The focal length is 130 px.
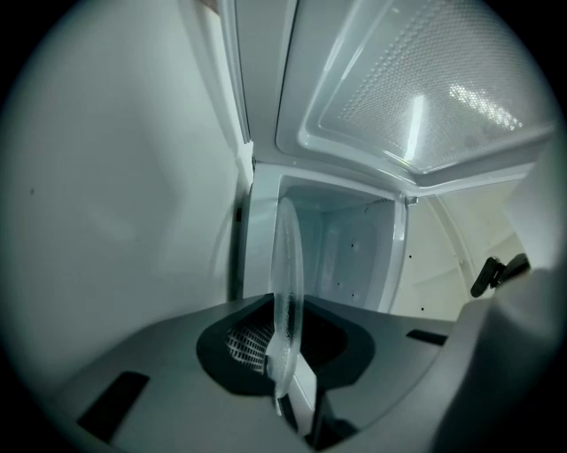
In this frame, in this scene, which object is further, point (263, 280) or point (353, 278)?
point (353, 278)

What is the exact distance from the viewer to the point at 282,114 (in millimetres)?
66

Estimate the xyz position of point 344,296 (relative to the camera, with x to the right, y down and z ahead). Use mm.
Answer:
(144, 171, 286)

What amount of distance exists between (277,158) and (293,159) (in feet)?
0.050

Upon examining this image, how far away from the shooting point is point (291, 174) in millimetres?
138

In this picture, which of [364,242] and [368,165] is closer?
[368,165]

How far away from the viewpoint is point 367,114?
0.207 feet

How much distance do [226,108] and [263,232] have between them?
0.348ft

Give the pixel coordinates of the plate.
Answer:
(288, 283)

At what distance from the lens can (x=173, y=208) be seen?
47 millimetres

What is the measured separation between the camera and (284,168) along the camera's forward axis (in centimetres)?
13.4

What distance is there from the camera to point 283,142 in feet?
0.306

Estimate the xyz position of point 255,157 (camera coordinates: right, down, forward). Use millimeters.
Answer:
(-28, -67, 118)

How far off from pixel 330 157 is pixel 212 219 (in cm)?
10.9

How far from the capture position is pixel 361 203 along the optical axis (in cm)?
22.6

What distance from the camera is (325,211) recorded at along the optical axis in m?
0.381

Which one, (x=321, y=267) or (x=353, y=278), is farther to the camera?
(x=321, y=267)

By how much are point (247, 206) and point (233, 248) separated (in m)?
0.051
